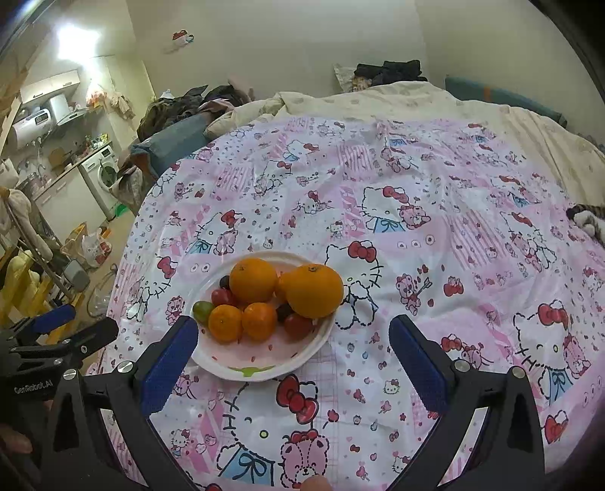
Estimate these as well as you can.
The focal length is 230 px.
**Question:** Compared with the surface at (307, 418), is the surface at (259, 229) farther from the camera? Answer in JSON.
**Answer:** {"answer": true}

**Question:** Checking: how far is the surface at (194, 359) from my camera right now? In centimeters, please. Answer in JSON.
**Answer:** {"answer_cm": 22.1}

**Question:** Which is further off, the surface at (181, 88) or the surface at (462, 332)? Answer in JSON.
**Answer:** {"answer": "surface at (181, 88)"}

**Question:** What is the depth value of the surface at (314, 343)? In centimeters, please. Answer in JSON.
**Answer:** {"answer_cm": 22.9}

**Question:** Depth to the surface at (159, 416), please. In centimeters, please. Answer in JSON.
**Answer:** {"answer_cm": 19.0}

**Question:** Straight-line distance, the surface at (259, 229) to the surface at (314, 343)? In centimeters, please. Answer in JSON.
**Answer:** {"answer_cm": 23.3}

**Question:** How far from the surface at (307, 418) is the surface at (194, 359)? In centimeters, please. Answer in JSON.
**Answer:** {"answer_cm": 13.4}

